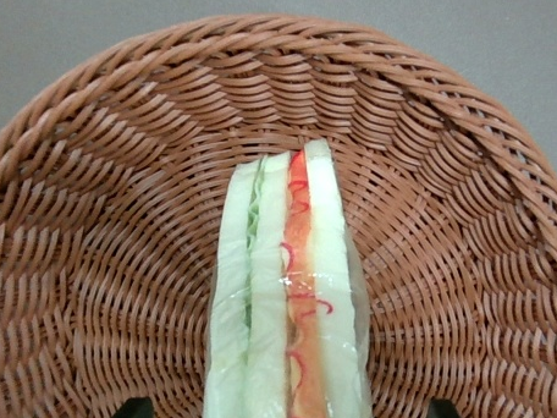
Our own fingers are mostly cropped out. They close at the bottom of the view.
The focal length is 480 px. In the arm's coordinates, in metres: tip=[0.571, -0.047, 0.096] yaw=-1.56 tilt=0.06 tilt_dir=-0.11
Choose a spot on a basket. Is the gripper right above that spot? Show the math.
Basket: at (473, 249)
Spot straight below the gripper: (294, 407)
Offset right in the image ≈ 0.086 m
Offset up in the image ≈ 0.046 m
Image right, in the arm's axes = (cos(yaw), sin(yaw)) = (cos(-1.56), sin(-1.56)) = (0.011, -1.000)
Image up, in the arm's axes = (-sin(yaw), cos(yaw)) = (1.000, 0.011)
Move = offset right × image right + offset up × image up = 0.086 × (0.011, -1.000) + 0.046 × (1.000, 0.011) = (0.047, -0.085) m
Target = tip + move = (0.571, -0.047) + (0.047, -0.085) = (0.618, -0.132) m
Distance to move = √(0.047² + (-0.085)²) = 0.097 m
Lined up (within 0.02 m)? 0.097 ≥ 0.02, so no
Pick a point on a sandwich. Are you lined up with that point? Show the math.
Sandwich: at (290, 347)
Spot straight below the gripper: (294, 407)
Offset right in the image ≈ 0.000 m
Offset up in the image ≈ 0.026 m
Image right, in the arm's axes = (cos(yaw), sin(yaw)) = (cos(-1.56), sin(-1.56)) = (0.011, -1.000)
Image up, in the arm's axes = (-sin(yaw), cos(yaw)) = (1.000, 0.011)
Move = offset right × image right + offset up × image up = 0.000 × (0.011, -1.000) + 0.026 × (1.000, 0.011) = (0.026, 0.000) m
Target = tip + move = (0.571, -0.047) + (0.026, 0.000) = (0.597, -0.047) m
Distance to move = √(0.026² + 0.000²) = 0.026 m
Lined up (within 0.02 m)? 0.026 ≥ 0.02, so no
